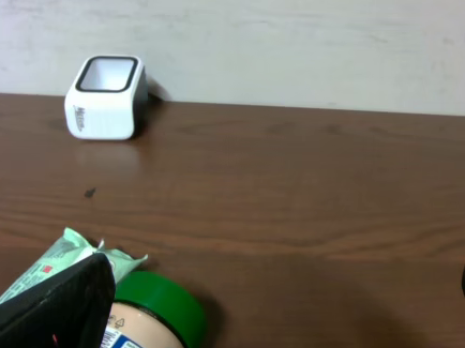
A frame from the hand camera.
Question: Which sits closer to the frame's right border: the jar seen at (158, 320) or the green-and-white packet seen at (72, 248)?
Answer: the jar

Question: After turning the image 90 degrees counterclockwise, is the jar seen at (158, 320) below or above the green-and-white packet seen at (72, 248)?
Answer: above

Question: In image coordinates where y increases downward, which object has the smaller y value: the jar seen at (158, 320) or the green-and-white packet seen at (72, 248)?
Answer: the green-and-white packet

